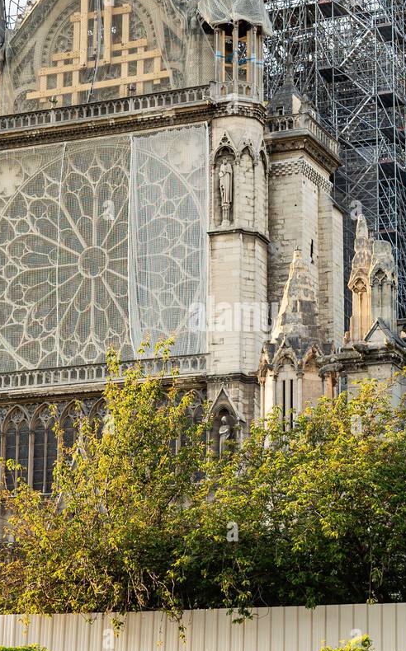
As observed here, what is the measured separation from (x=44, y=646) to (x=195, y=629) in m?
2.18

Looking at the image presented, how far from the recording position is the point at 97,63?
164ft

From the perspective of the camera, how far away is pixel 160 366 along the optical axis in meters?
45.2

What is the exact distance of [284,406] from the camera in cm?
3875

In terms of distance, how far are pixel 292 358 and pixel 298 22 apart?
79.3 feet

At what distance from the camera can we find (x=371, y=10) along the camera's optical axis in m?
59.8

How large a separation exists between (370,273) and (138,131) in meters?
10.7

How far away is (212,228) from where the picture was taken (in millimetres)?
46190

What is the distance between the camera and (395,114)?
5572 cm

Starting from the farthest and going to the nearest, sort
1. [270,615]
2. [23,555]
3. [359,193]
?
1. [359,193]
2. [23,555]
3. [270,615]

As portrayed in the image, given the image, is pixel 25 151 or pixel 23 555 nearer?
pixel 23 555

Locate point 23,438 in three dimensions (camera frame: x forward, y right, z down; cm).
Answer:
(4643, -513, 324)

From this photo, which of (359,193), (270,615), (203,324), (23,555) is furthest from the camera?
(359,193)

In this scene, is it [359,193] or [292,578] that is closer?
[292,578]

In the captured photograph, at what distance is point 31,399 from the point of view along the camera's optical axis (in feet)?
153

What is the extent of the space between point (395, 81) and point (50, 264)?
15.4 m

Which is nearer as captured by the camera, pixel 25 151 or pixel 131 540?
pixel 131 540

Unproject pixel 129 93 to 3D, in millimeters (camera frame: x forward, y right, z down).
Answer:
(49070, -2223, -6995)

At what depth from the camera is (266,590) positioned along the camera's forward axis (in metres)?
25.3

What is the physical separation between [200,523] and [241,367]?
18446 millimetres

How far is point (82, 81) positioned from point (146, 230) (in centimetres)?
604

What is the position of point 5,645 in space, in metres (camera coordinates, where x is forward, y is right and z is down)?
(21.96, -2.68, 4.34)

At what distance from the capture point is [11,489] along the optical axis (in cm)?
4678
